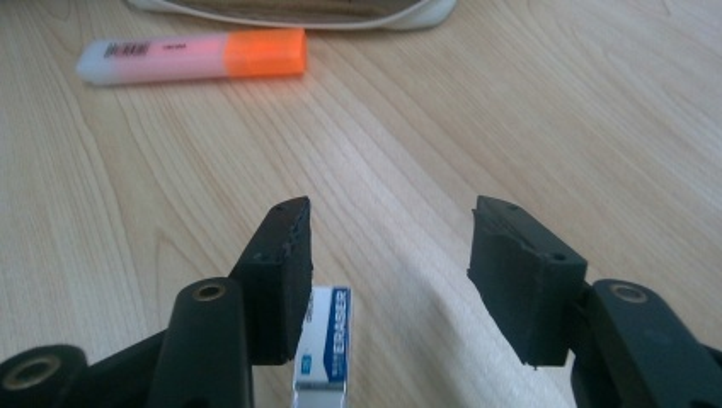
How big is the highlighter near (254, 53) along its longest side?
0.118 metres

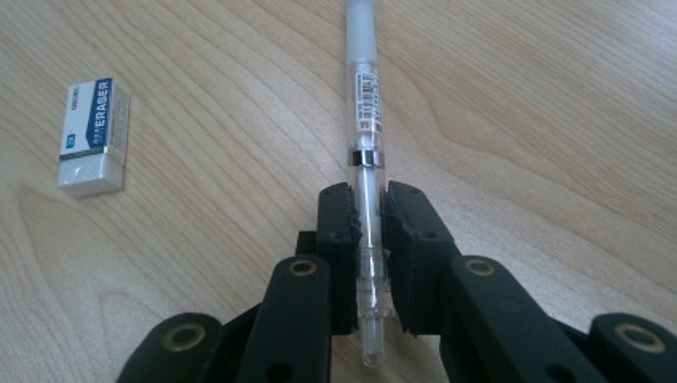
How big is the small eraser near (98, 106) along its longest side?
0.045 metres

